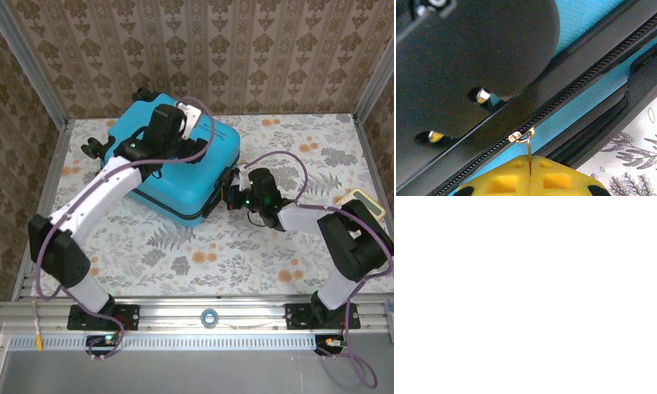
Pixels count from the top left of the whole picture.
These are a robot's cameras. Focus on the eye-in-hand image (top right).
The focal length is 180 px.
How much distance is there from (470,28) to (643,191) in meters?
0.153

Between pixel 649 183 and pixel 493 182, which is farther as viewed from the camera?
pixel 649 183

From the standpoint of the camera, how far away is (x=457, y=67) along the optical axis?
0.166 ft

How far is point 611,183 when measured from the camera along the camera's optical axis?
140 mm

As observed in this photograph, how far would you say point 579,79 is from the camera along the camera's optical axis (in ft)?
0.263

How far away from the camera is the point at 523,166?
0.261 ft

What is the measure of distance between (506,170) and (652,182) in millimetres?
115

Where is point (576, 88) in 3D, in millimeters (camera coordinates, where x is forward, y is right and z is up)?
(80, 22, 4)

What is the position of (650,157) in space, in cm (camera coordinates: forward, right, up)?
(13.5, 9.2, -4.4)

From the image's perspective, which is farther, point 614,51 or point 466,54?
point 614,51

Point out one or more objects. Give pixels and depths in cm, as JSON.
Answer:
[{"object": "black zipper track", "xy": [588, 83], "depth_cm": 8.0}, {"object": "round black wheel", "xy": [480, 35], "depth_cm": 4.7}]

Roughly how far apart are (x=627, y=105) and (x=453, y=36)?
104mm

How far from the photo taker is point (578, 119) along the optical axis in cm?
11.1

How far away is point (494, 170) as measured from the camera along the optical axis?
0.247 ft

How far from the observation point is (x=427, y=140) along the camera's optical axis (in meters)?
0.064

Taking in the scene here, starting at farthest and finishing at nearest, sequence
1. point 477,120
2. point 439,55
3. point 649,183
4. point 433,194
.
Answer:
point 649,183, point 433,194, point 477,120, point 439,55

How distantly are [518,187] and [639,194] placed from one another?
11.2cm

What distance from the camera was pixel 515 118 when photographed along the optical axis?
0.076 m
